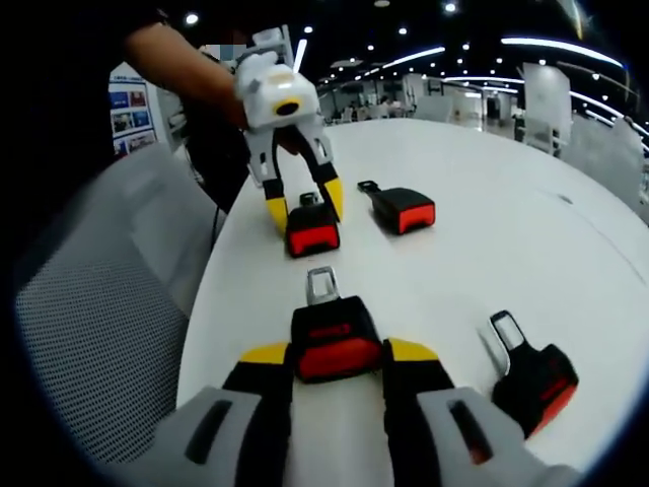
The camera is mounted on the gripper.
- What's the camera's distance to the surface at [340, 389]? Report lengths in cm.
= 10.5
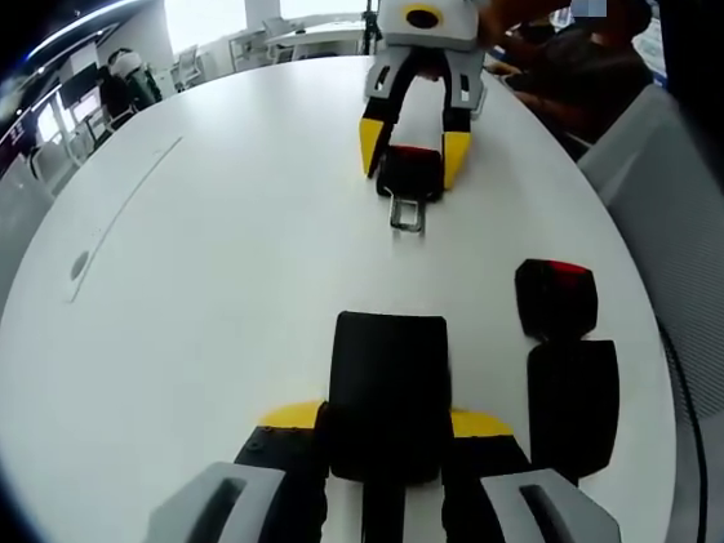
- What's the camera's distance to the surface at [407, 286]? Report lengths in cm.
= 16.1
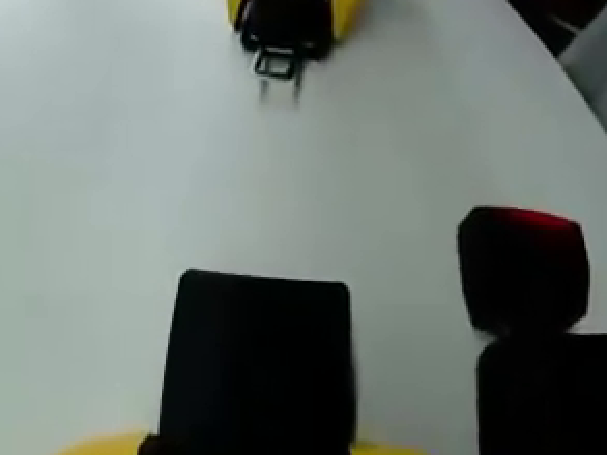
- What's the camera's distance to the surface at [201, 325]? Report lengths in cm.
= 10.6
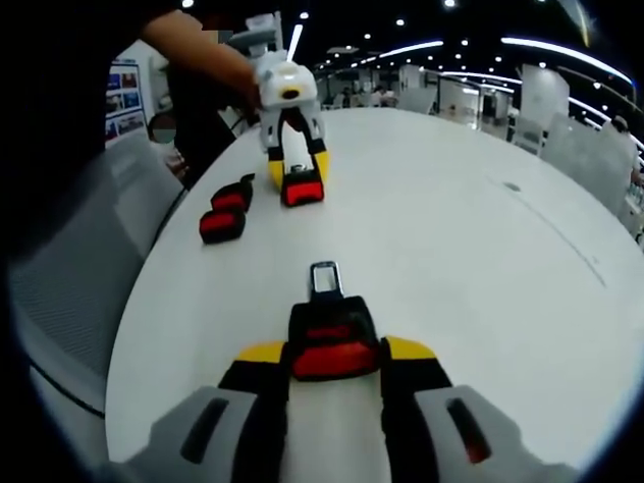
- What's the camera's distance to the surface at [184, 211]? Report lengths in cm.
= 31.7
